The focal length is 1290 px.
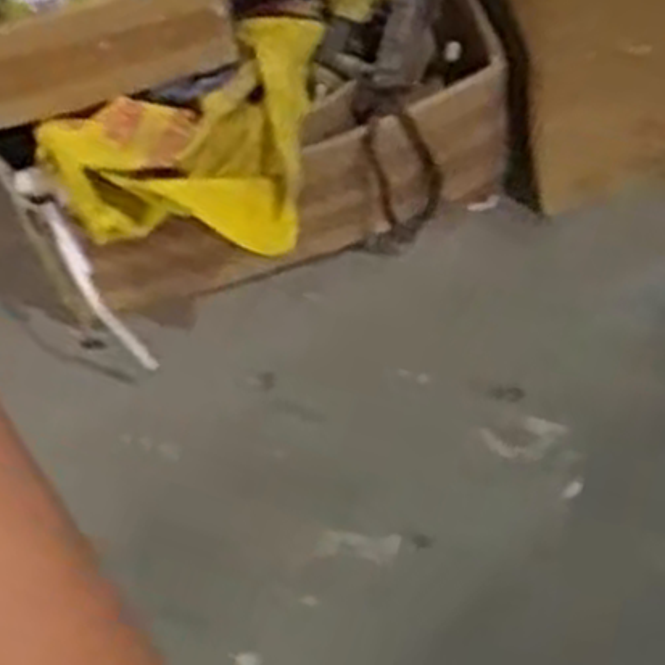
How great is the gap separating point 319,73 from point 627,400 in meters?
0.48

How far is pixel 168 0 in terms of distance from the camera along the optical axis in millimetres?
1213

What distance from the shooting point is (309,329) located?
1.47m

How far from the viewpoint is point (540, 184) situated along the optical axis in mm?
1519

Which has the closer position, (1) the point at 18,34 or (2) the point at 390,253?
(1) the point at 18,34

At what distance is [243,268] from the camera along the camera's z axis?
1.45 meters

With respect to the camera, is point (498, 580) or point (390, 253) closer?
point (498, 580)

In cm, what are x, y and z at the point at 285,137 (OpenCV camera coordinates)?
(-4.6, -19.2, 127.1)

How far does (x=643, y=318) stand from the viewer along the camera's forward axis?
142.5cm

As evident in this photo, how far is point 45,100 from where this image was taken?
125.0 cm

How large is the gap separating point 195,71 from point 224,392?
0.38 metres

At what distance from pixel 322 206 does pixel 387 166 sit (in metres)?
0.08

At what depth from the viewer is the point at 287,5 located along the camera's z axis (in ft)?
4.58

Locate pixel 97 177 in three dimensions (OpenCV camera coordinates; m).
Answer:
(-0.223, -0.149, 1.255)

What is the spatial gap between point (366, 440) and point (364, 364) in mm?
93

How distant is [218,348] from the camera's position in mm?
1486

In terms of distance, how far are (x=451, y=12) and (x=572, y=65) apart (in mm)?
145

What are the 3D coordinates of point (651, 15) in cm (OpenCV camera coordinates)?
(32.6, -32.6, 128.0)

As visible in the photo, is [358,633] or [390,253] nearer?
[358,633]

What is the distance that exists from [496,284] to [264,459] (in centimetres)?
32.3

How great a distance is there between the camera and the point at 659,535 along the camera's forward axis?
130.9 cm
